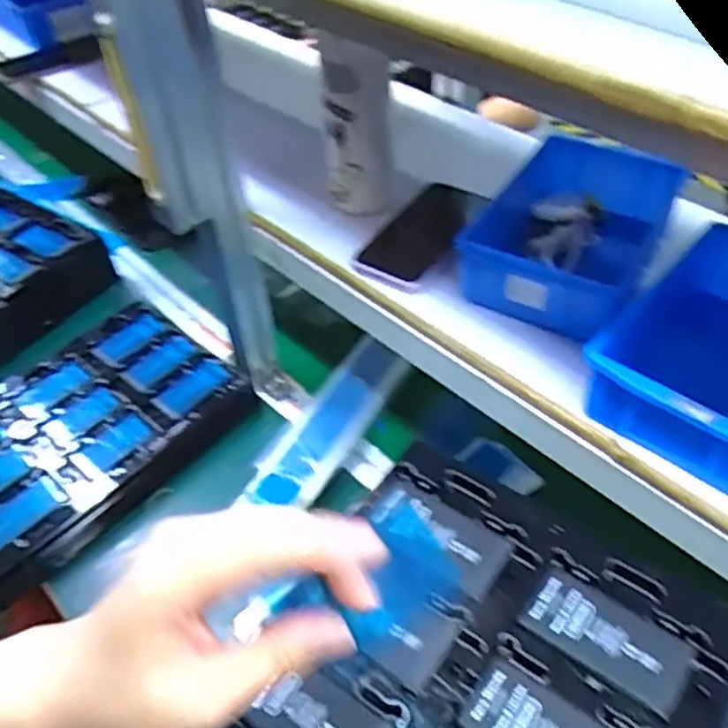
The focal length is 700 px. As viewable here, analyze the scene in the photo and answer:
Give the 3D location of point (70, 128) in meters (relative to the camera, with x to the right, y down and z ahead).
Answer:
(-0.416, -0.333, 0.991)

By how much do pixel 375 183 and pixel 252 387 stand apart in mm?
278

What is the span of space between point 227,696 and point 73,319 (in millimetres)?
771

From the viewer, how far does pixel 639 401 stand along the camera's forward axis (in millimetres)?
445

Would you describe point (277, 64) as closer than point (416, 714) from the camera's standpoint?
No

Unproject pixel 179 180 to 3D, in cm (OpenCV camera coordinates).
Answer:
(-16.4, -16.4, 62.5)

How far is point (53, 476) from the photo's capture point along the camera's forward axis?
72.2 centimetres

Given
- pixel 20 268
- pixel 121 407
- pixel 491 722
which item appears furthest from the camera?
pixel 20 268

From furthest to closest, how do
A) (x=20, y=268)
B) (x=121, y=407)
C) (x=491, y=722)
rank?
(x=20, y=268) > (x=121, y=407) > (x=491, y=722)

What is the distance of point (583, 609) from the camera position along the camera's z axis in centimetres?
39.4

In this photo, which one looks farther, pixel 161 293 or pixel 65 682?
pixel 161 293

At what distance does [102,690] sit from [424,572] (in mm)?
205

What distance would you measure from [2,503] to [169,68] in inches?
17.94

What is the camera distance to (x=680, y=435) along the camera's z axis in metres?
0.44

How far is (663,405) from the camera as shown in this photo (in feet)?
1.40

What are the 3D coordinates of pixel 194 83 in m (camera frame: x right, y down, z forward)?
(-0.142, -0.235, 0.587)

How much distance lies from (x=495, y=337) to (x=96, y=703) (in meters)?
0.42

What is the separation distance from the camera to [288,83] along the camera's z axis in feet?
3.50

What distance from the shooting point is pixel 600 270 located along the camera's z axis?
61.1 cm

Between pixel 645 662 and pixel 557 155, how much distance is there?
429 millimetres

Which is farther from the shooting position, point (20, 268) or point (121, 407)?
point (20, 268)

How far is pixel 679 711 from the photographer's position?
357 mm

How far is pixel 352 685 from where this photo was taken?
37.0 centimetres
